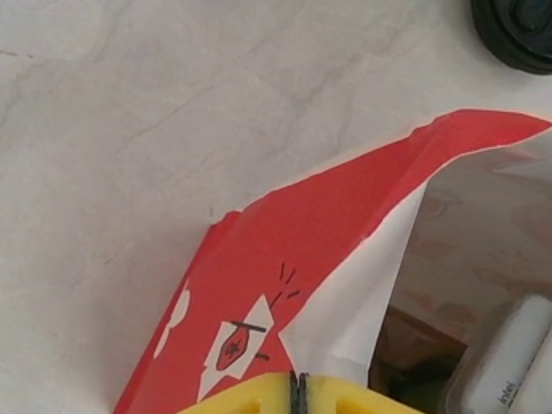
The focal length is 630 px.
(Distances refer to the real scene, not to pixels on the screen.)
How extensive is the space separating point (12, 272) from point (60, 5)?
13.8 cm

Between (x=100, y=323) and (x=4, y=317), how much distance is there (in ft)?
0.143

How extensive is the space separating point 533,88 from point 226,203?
0.760ft

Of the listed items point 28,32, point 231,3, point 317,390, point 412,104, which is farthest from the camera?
point 412,104

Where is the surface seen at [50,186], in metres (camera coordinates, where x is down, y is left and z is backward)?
(-0.010, 0.111, -0.313)

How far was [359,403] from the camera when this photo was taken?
82 mm

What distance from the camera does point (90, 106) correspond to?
323mm

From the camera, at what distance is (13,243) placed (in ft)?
0.999

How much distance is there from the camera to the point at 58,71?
0.320 metres

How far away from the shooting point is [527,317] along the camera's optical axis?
16.3cm

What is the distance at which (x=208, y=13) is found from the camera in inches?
13.76

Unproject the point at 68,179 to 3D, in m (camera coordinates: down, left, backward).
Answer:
(-0.014, 0.103, -0.316)

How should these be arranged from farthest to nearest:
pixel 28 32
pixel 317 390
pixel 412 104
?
pixel 412 104 → pixel 28 32 → pixel 317 390

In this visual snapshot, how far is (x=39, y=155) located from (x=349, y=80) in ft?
0.590

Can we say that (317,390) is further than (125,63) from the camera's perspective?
No

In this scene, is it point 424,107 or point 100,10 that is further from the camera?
point 424,107

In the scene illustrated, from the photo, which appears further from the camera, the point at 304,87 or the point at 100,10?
the point at 304,87

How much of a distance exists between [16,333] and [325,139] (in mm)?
191

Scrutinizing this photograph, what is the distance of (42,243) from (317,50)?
18.7cm

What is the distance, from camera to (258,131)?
351 millimetres

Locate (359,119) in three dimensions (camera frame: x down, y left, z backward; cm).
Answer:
(-5.3, -5.0, -37.3)

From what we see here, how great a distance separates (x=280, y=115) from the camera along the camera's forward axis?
0.357 meters

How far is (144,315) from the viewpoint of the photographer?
32.1cm
